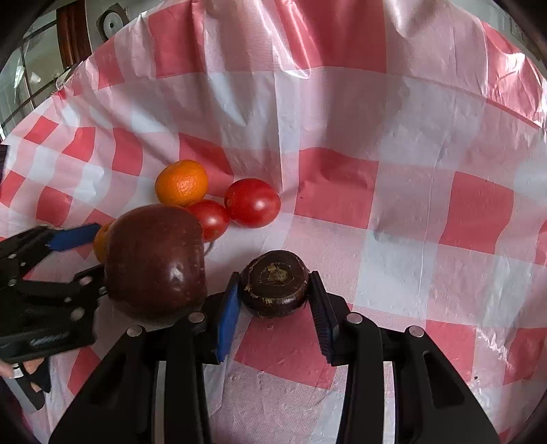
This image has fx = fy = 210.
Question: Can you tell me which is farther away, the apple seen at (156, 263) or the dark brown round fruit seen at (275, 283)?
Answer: the dark brown round fruit

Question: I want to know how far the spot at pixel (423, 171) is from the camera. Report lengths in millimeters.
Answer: approx. 103 millimeters

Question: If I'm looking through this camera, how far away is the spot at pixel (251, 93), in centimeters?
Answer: approx. 10.0 centimeters

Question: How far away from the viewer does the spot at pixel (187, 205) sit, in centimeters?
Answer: approx. 15.2 centimeters

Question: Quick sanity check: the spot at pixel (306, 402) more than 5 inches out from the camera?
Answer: no

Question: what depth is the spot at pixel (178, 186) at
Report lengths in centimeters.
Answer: approx. 14.5 centimeters

